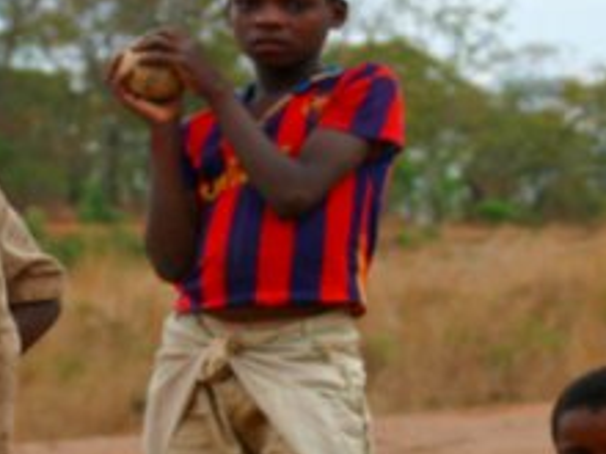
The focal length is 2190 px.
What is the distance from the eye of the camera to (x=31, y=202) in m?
29.7

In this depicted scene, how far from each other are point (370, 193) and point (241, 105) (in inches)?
12.6

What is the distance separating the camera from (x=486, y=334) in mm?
13712

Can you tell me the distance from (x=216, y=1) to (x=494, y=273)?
17328 millimetres

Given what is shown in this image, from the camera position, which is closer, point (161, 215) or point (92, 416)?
point (161, 215)

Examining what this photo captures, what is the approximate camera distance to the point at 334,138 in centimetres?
406

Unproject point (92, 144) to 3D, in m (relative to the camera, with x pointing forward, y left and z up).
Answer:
(33.32, 3.21, 1.26)

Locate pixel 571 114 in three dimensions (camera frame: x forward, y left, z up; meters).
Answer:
(35.97, -4.37, 1.84)

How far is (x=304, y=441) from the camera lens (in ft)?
13.0

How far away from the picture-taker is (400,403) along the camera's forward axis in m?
12.3

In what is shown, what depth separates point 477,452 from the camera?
9.90 meters

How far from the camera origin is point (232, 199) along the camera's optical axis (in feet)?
13.5

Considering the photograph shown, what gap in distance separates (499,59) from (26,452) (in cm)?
2599

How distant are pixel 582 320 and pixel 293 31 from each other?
10.9 metres

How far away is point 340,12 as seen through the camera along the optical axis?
14.2ft

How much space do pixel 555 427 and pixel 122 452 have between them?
7.02 meters

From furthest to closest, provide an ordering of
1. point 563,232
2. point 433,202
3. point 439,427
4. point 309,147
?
point 433,202, point 563,232, point 439,427, point 309,147

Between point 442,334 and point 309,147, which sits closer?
point 309,147

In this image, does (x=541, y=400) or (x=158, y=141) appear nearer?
(x=158, y=141)

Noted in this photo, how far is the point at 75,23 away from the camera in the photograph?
33.9 metres

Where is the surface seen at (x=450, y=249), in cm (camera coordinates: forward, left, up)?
(2303, -154, -23)

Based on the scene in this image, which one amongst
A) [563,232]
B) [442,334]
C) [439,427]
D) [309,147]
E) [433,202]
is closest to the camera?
[309,147]

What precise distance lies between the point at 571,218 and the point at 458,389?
67.9 ft
